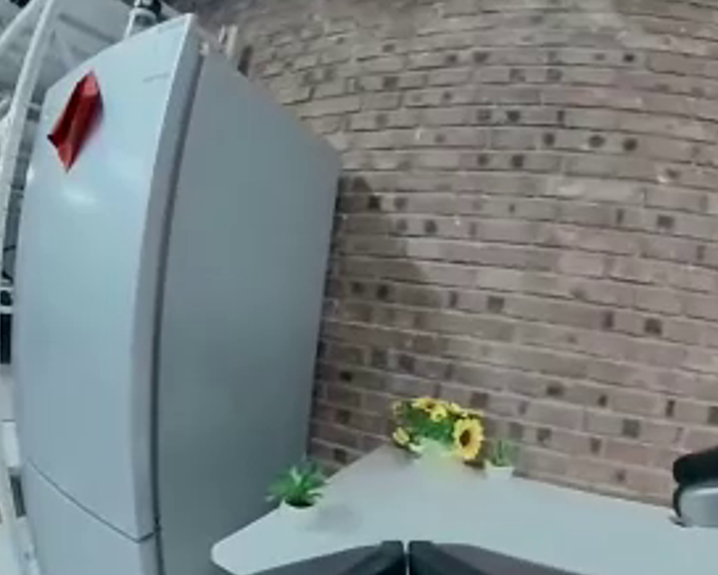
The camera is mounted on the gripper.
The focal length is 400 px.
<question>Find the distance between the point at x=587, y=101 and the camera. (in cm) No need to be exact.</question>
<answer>85</answer>
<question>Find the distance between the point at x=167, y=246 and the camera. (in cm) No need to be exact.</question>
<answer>59</answer>
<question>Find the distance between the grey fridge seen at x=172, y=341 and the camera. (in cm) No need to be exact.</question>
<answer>61</answer>
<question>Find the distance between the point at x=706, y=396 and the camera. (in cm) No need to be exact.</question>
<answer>66</answer>
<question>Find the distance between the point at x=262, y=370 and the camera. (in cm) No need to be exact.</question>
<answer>82</answer>
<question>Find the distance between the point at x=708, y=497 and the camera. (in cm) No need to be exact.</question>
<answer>16</answer>
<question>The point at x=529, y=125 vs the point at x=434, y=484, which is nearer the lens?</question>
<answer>point at x=434, y=484</answer>
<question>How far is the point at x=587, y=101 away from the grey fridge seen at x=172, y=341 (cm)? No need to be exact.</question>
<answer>102</answer>
